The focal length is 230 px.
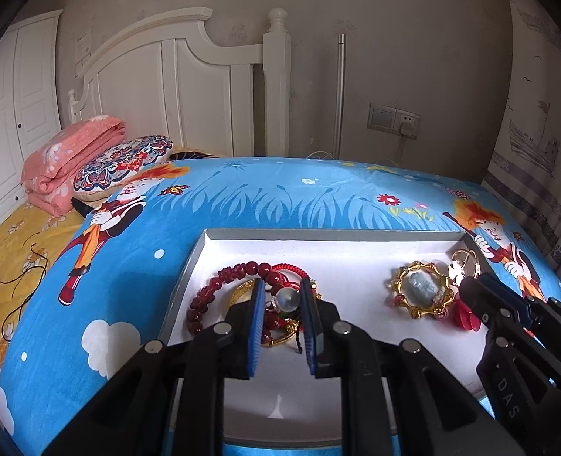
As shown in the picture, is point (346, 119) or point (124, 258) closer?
point (124, 258)

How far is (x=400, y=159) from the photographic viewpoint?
69.0 centimetres

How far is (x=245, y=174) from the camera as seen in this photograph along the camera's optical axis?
368 millimetres

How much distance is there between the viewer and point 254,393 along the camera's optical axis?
0.122 metres

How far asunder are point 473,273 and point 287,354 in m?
0.191

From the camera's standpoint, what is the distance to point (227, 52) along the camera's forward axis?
591 millimetres

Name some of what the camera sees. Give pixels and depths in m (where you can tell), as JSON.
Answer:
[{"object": "white tray", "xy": [320, 236], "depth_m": 0.212}, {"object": "red bracelets", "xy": [224, 286]}, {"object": "pale bead", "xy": [288, 299], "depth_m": 0.117}]

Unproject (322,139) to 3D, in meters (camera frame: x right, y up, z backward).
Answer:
(0.144, 0.307, -0.741)

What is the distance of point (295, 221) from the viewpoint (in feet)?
0.907

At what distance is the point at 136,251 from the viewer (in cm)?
22.8

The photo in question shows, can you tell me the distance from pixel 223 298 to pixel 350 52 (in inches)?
29.87

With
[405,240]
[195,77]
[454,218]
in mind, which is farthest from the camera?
[195,77]

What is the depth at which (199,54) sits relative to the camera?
2.010 ft

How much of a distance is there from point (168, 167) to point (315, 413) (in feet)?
1.477

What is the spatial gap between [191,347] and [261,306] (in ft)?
0.134

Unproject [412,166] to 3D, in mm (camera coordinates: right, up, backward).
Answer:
(464, 218, -688)

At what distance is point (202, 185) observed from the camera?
0.343 m

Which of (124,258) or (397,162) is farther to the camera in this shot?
(397,162)
